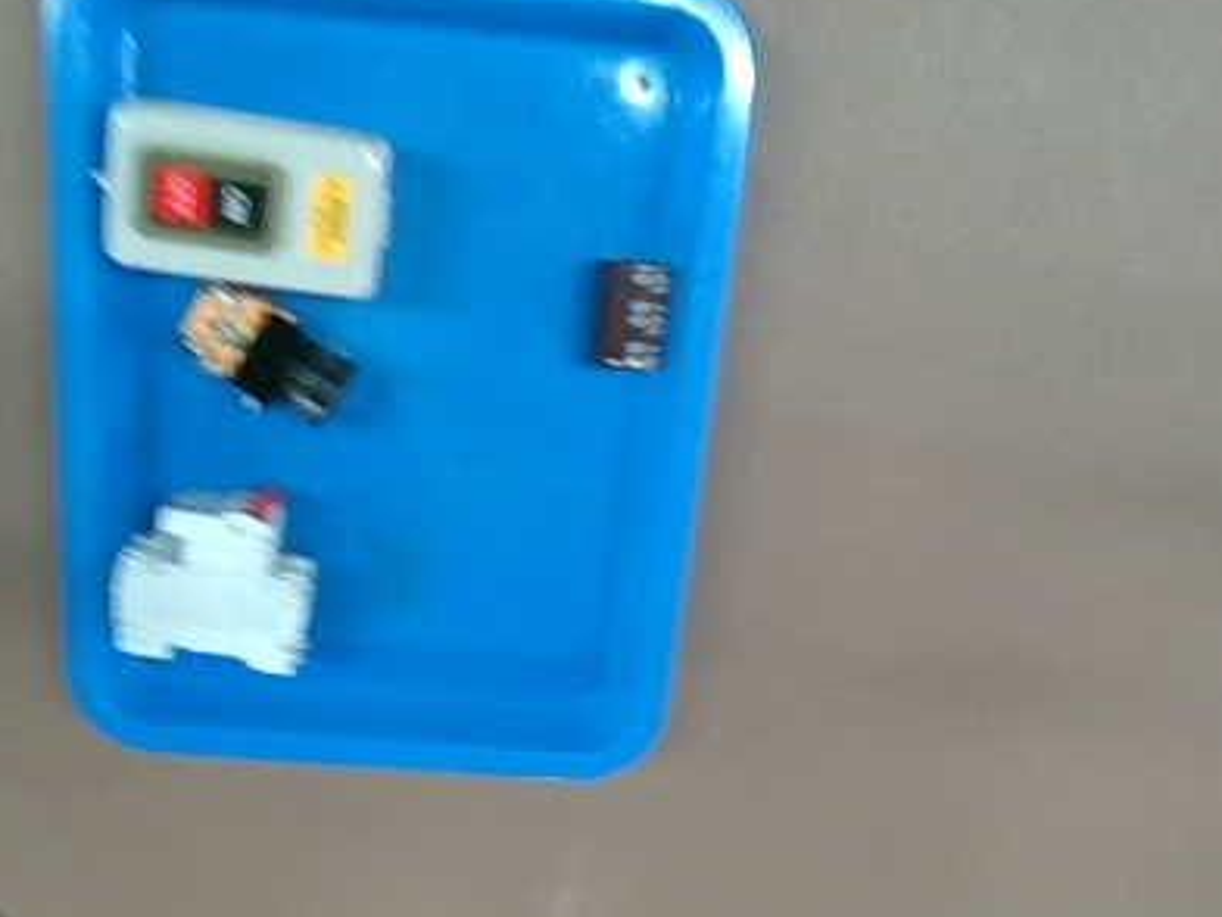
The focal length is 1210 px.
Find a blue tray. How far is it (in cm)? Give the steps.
Position in the image: (494, 500)
Edges: (57, 326), (712, 388)
Size in pixels = √((712 − 57)² + (388 − 326)²) = 658 px
True size ≈ 26.6 cm
Distance = focal length × true size / size in pixels = 1210 × 26.6 / 658 = 48.9 cm
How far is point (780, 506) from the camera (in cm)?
54.1
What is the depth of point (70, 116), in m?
0.456
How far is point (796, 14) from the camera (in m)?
0.469
